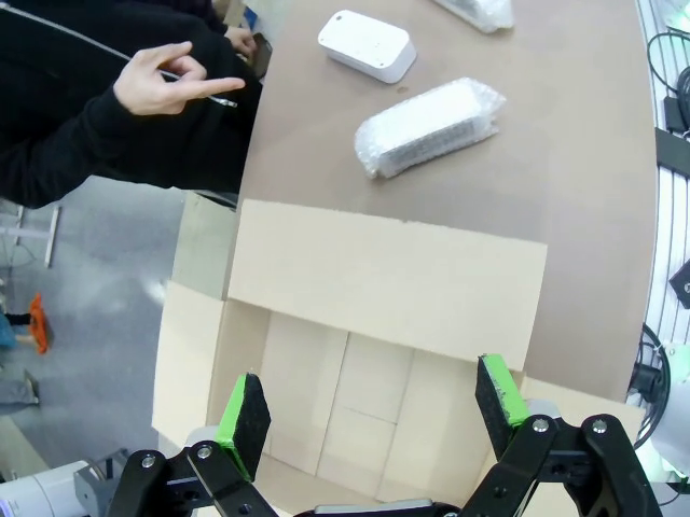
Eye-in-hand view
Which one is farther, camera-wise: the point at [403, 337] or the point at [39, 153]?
the point at [39, 153]

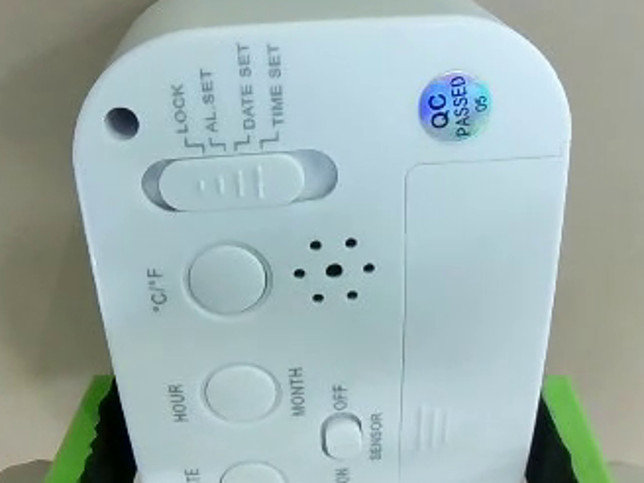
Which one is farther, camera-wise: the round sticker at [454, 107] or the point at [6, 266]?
the point at [6, 266]

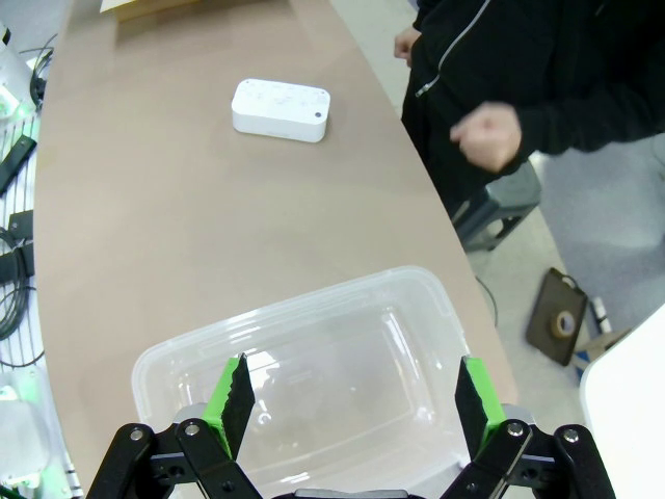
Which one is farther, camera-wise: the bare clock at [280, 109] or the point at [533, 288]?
the point at [533, 288]

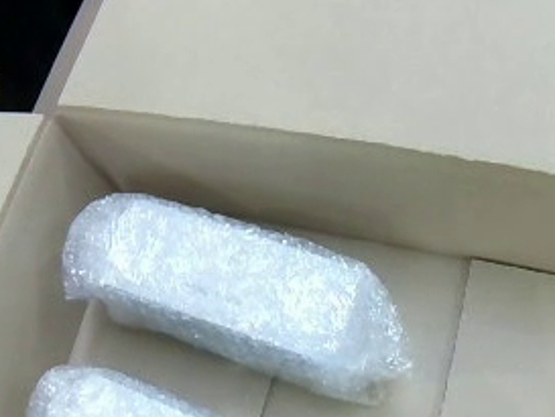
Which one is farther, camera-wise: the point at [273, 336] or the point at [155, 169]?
the point at [155, 169]

